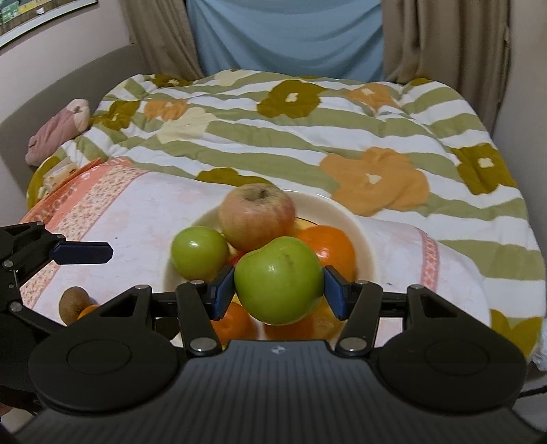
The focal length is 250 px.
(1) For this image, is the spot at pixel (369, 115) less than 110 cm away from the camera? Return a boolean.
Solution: True
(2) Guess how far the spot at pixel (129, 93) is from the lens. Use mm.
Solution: 1102
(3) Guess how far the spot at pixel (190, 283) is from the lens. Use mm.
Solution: 101
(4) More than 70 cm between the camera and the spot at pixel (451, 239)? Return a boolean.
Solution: False
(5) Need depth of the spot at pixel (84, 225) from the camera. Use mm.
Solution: 333
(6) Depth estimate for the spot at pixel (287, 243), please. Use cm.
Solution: 13.0
